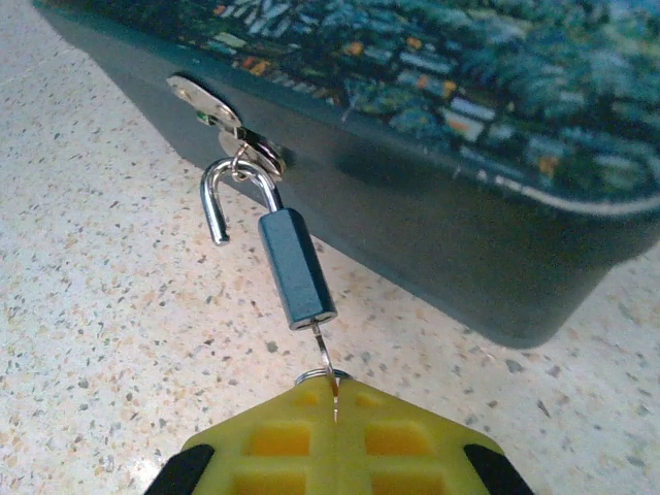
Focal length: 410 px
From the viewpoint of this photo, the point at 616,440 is 96 millimetres away.
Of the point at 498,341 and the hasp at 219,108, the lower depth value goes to the hasp at 219,108.
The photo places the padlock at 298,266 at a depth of 86 millimetres.
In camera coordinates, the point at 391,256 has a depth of 107 millimetres.
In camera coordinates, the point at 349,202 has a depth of 95 millimetres.
